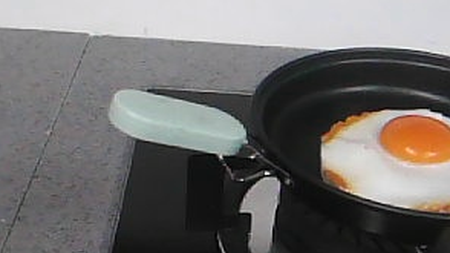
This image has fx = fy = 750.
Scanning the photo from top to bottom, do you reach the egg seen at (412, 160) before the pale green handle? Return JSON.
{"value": "no"}
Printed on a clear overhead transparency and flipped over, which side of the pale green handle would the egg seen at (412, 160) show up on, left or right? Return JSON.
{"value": "left"}
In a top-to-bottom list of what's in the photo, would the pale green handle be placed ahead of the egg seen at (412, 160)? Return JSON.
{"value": "yes"}
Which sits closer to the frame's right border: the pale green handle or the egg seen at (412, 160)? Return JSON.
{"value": "the egg"}
